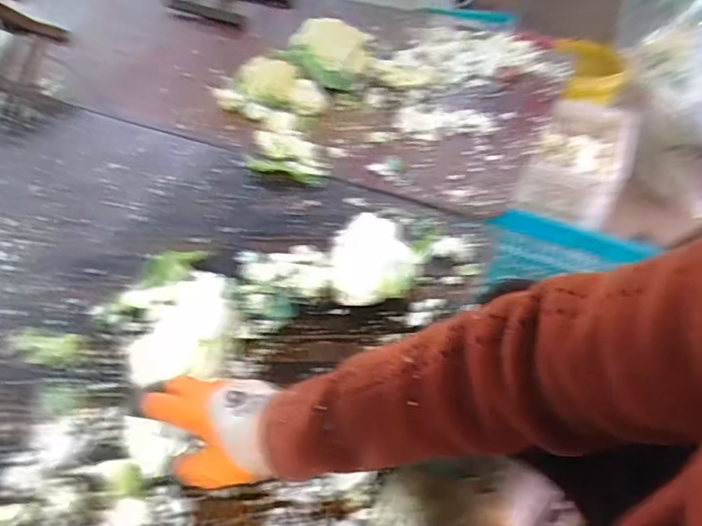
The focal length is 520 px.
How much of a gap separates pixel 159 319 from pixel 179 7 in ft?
3.624

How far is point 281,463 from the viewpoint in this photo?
42.6cm

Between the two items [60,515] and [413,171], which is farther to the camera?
[413,171]

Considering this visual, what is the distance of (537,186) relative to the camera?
1.136 metres

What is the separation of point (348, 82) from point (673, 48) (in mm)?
914

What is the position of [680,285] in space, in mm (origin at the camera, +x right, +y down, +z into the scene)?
(162, 11, 251)

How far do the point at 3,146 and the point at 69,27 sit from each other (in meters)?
0.554

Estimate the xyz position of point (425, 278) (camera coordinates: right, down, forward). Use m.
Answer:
(0.106, 0.022, 0.734)

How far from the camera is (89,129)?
1.077 m

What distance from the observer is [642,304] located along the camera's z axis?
268mm

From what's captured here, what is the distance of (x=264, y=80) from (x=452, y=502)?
83.7cm

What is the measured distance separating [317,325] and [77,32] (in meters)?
1.177

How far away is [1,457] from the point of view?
55.6 centimetres

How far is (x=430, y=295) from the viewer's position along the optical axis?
71.0 cm

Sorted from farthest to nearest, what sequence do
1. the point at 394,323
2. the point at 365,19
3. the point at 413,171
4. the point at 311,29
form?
the point at 365,19 → the point at 311,29 → the point at 413,171 → the point at 394,323

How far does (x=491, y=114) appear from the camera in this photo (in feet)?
3.503

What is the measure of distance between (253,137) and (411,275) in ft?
1.472

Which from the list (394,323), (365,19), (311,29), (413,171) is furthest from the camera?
(365,19)

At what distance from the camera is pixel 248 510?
51.7 centimetres

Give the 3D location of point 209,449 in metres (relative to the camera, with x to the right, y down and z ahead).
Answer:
(-0.122, 0.161, 0.459)

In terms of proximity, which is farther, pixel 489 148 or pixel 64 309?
pixel 489 148

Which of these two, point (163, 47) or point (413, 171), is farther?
point (163, 47)

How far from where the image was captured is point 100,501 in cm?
52.3
